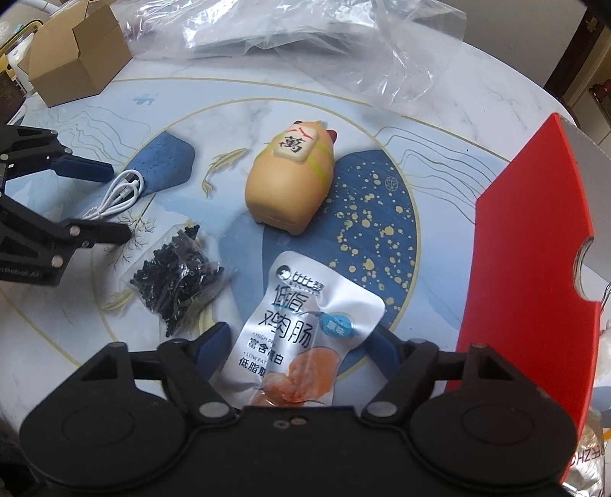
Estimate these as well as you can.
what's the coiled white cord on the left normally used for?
It looks like a cable, normally used for charging a device or carrying data.

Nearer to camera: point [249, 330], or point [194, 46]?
Point [249, 330].

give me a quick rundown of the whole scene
A table with a blue, white and gold pattern holds a tan figurine, a silver food packet, a clear bag of small black pieces and a coiled white cable. A red box stands on the right, with a small cardboard box and clear plastic at the back. Black gripper parts show at the left and along the bottom.

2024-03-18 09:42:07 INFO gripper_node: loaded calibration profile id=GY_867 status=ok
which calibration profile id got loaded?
GY_867

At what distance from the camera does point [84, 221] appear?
131mm.

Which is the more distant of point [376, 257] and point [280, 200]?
Point [376, 257].

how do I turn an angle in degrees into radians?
Multiply the degrees by pi and divide by 180.

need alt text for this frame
Black robot grippers over a patterned table with a silver food packet, a tan figurine, a bag of black pieces and a red box.

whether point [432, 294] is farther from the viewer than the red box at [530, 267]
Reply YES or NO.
YES.

